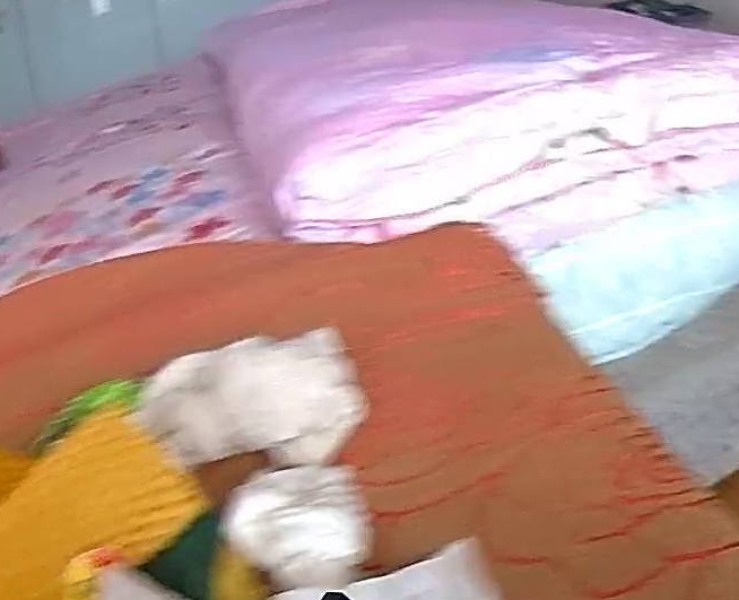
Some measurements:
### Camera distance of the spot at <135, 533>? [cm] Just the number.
18.5

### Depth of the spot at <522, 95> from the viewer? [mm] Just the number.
744

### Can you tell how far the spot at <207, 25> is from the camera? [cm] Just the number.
336.8

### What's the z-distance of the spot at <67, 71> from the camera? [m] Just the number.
3.236

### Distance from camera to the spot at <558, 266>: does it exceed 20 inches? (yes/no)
Yes

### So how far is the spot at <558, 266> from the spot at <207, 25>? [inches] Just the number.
124.3

